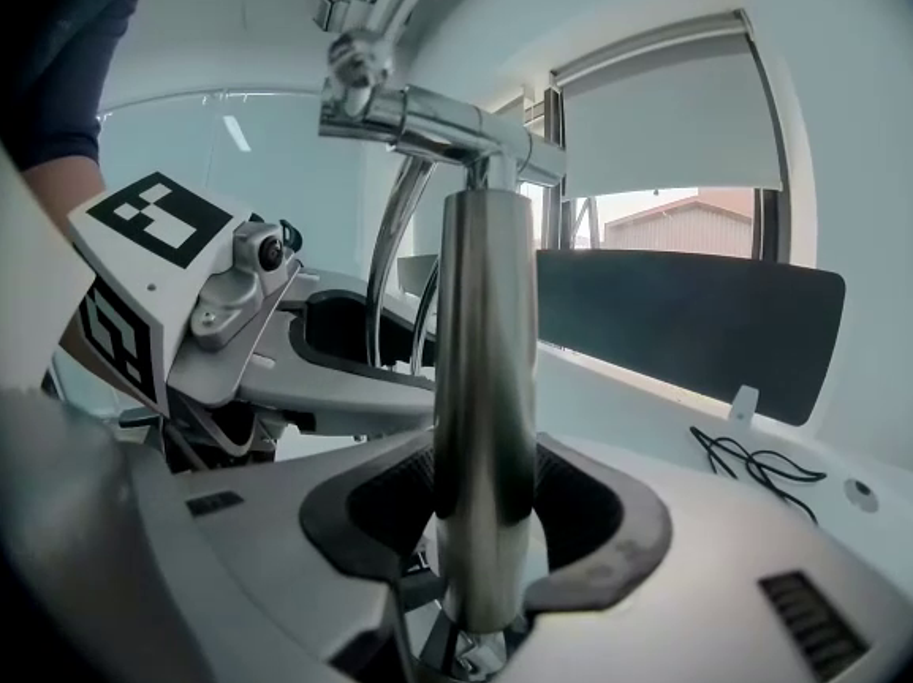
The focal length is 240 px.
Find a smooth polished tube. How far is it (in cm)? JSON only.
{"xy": [484, 410], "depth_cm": 6.3}
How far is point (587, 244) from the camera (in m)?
1.066
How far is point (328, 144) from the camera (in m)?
1.392
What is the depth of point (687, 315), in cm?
34.8
